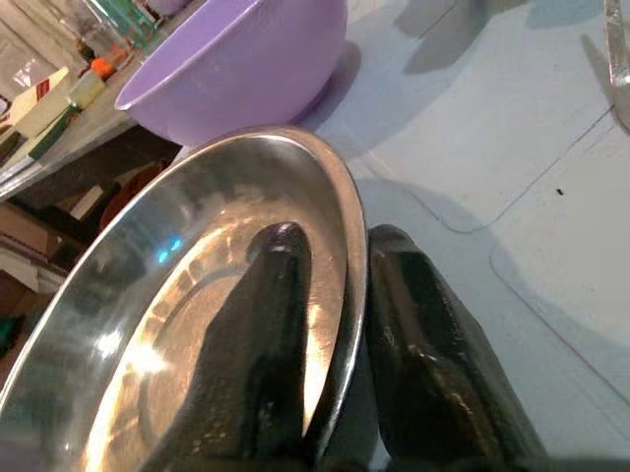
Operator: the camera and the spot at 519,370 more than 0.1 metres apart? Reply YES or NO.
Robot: NO
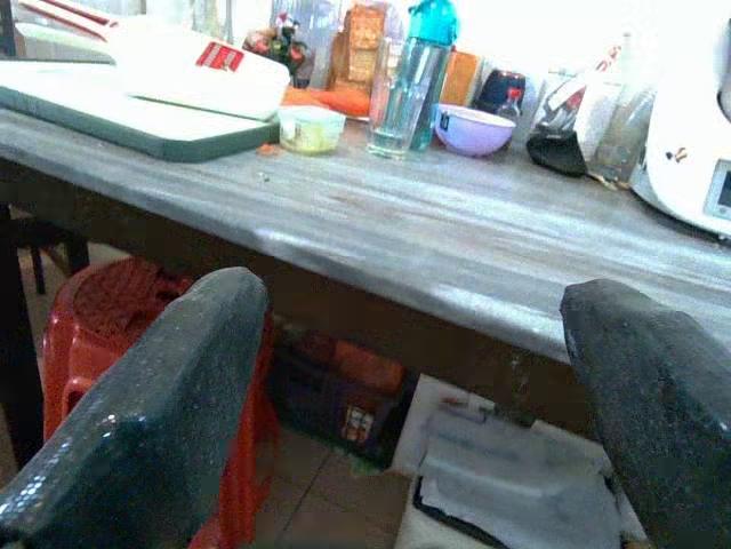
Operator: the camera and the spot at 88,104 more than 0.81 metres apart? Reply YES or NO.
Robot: NO
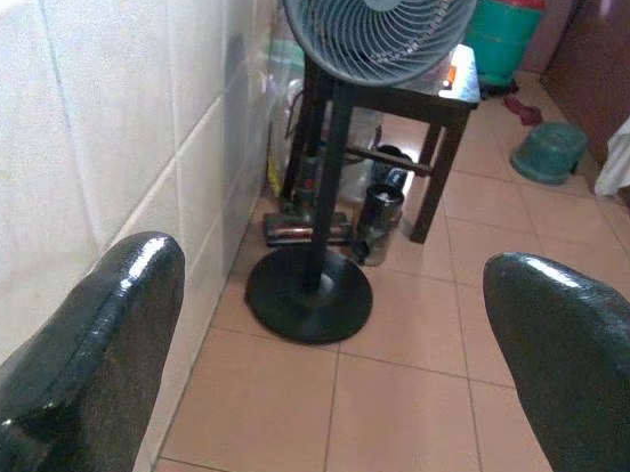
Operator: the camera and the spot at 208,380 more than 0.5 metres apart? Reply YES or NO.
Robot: YES
